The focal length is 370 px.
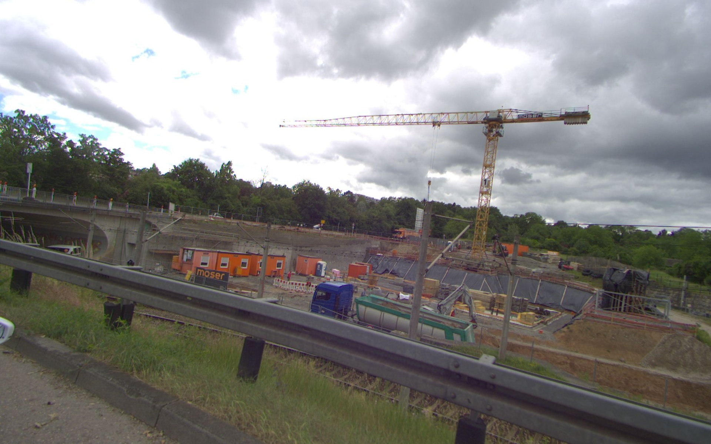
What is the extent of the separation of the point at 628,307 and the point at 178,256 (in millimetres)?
50916

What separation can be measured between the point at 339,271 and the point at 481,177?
31.5 meters

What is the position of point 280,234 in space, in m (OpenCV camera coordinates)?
(-13.40, 0.35, 63.77)

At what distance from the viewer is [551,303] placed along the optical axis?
56599 millimetres

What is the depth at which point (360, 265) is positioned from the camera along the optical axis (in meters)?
63.8

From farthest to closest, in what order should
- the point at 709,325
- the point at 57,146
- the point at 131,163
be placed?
the point at 131,163 > the point at 57,146 > the point at 709,325

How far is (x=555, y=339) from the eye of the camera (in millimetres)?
34405

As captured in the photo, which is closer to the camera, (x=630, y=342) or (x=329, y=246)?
(x=630, y=342)

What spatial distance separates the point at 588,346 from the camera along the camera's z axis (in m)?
33.5

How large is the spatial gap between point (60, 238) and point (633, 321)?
198 ft

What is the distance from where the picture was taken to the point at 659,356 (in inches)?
1247

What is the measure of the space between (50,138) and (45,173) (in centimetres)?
468

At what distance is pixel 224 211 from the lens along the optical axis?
72.4 meters

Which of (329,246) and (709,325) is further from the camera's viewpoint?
(329,246)

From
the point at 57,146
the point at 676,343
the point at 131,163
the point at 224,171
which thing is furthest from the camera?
the point at 224,171

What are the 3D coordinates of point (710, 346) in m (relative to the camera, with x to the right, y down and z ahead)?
(31.02, 9.71, 32.04)

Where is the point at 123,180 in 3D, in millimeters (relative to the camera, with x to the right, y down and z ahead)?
(-37308, -7945, 58249)

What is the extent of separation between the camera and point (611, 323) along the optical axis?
115ft

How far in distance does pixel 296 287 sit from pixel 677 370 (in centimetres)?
3521

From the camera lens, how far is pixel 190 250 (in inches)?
1567

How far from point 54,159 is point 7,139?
18.6 ft

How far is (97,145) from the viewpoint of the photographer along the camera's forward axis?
54.8m

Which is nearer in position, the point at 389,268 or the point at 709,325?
the point at 709,325
